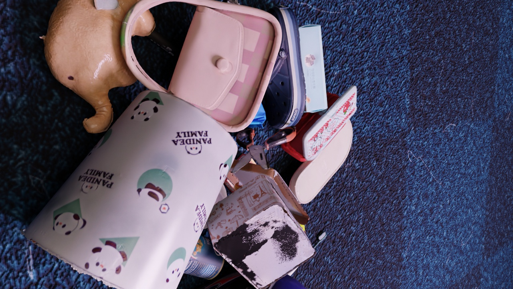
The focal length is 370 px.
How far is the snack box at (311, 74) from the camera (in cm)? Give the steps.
Endpoints: (309, 24), (316, 112)
Real size ≈ 18.4 cm
Size in the image = √((316 − 309)² + (112 − 24)²) = 88 px
Distance from the camera = focal length × real size / size in the image = 370 × 18.4 / 88 = 77.4 cm
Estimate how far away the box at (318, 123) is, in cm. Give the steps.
Endpoints: (355, 86), (291, 155)
Real size ≈ 21.3 cm
Size in the image = √((355 − 291)² + (155 − 86)²) = 94 px
Distance from the camera = focal length × real size / size in the image = 370 × 21.3 / 94 = 83.8 cm
